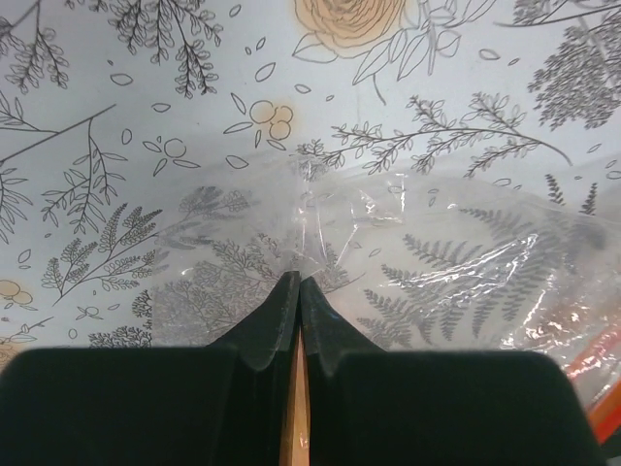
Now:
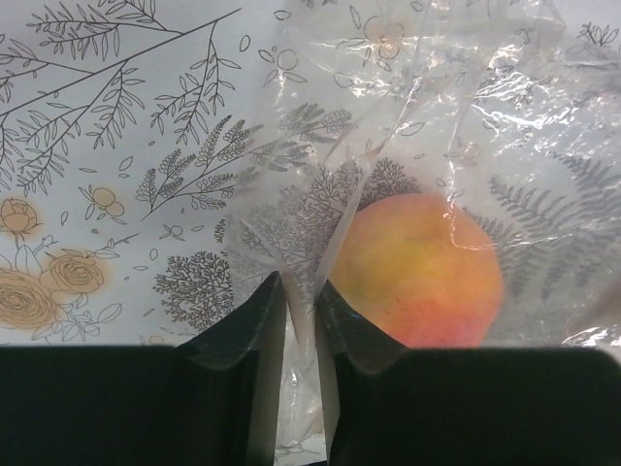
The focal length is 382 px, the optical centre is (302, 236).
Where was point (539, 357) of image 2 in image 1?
on the gripper
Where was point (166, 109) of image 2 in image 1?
[56, 203]
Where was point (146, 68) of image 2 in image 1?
[25, 167]
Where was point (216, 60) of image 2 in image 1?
[100, 154]
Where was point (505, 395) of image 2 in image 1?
on the gripper
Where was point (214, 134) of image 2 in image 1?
[113, 222]
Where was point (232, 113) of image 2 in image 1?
[127, 201]
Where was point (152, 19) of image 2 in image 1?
[22, 122]
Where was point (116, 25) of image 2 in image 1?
out of view
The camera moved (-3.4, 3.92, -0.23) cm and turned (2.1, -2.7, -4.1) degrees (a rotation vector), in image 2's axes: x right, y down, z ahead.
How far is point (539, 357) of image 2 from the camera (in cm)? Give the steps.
In image 1: it moves with the camera, so can't triangulate
Estimated depth ≈ 3.3 cm
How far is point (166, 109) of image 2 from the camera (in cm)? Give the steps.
In image 1: (56, 203)
Lens distortion: small
With the camera's turn undone = (56, 203) rotated by (-2.1, 2.7, 4.1) degrees = (84, 201)
Disparity in y = 201 − 109 = 92 px
Pixels from centre = 201 − 236 = -35 px
Depth = (focal length × move down − pixels from centre × move ahead) / disparity = (382 × 3.92 − (-35) × (-0.23)) / 92 = (1497.44 − 8.05) / 92 = 1489.39 / 92 = 16.2 cm
